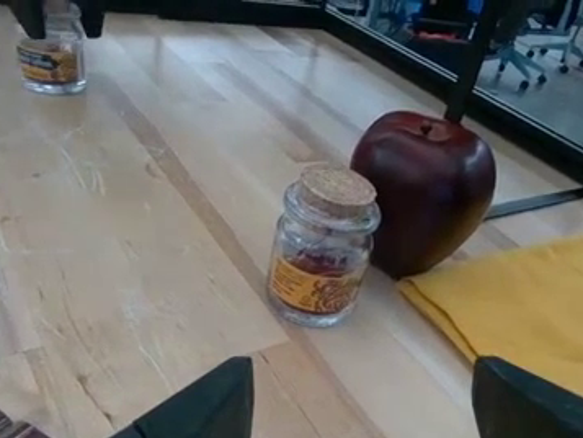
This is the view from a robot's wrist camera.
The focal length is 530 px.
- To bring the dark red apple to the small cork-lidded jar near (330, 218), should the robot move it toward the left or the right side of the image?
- Left.
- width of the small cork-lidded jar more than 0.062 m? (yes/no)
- No.
